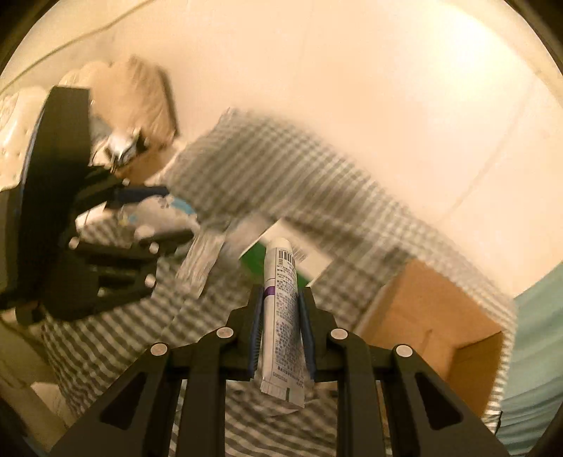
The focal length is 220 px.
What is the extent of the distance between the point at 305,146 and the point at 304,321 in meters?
0.340

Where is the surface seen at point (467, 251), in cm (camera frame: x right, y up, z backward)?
(37.8, -3.4, -32.1)

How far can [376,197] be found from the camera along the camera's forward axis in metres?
0.343

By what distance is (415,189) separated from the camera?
0.335m

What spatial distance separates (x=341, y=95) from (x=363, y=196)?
18.3 centimetres

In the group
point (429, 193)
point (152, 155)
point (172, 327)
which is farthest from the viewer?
point (152, 155)

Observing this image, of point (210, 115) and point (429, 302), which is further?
point (210, 115)

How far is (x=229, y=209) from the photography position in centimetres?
35.2

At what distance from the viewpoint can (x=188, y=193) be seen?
0.318m

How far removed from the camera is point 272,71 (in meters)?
0.342

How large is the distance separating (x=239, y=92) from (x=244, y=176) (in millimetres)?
248

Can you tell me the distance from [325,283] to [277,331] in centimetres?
23.5

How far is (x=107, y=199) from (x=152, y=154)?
1.641 ft

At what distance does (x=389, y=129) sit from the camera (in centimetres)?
30.0

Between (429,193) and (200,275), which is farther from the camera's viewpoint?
(429,193)

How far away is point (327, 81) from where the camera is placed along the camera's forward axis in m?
0.304

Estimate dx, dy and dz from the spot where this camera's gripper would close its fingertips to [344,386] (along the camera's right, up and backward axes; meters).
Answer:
(0.017, -0.008, 0.079)

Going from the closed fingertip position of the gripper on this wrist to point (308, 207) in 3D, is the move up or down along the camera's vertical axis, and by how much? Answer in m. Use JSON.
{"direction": "up", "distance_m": 0.082}

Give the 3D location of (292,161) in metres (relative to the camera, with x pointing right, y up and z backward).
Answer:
(0.017, 0.126, -0.356)

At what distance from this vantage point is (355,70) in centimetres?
26.3

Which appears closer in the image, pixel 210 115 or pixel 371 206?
pixel 371 206

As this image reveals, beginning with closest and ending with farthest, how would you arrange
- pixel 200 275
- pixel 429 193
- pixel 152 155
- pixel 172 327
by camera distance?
pixel 172 327, pixel 200 275, pixel 429 193, pixel 152 155

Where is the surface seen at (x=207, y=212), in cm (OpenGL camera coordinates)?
(-12.3, 3.7, -34.3)

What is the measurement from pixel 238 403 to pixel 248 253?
0.587 ft

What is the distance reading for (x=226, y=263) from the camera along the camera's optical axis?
303 millimetres

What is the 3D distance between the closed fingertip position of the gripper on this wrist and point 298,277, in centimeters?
10.8

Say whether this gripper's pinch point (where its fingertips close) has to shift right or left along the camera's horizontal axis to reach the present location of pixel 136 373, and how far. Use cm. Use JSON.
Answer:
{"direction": "left", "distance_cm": 4.7}
